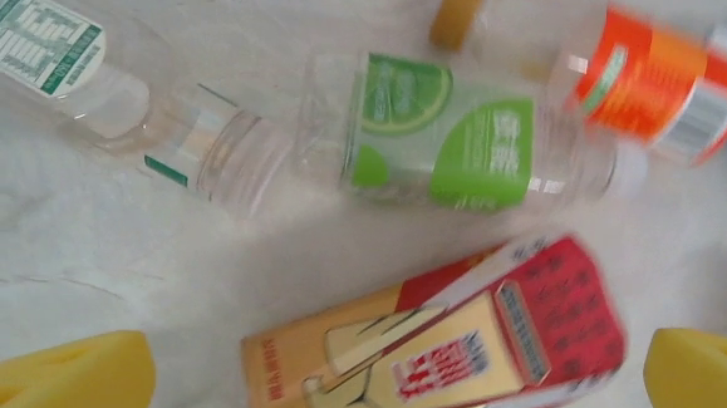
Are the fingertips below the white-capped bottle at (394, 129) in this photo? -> yes
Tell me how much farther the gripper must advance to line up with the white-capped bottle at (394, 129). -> roughly 11.2 centimetres
